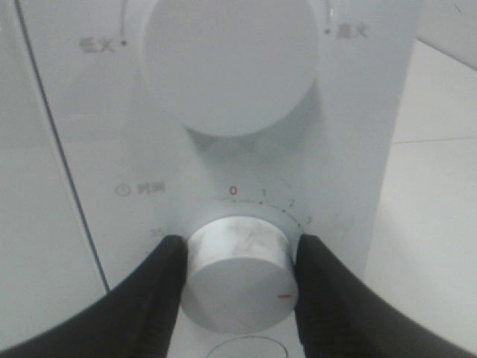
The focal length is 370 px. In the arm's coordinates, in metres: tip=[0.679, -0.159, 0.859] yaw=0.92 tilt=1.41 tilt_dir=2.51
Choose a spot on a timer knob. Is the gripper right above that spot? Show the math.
Timer knob: at (236, 287)
Spot straight below the gripper: (239, 262)
Offset right in the picture ≈ -0.001 m
Offset up in the picture ≈ -0.013 m
Picture right, in the arm's axes = (cos(yaw), sin(yaw)) = (cos(0.92), sin(0.92)) = (0.606, 0.796)
Picture up, in the arm's axes = (-sin(yaw), cos(yaw)) = (-0.796, 0.606)
Move = offset right · picture right + offset up · picture up = -0.001 · (0.606, 0.796) + (-0.013) · (-0.796, 0.606) = (0.010, -0.009) m
New position = tip + move = (0.679, -0.159) + (0.010, -0.009) = (0.689, -0.168) m
Length of the move = √(0.010² + (-0.009)²) = 0.013 m
Lined up (within 0.02 m)? 0.013 < 0.02, so yes
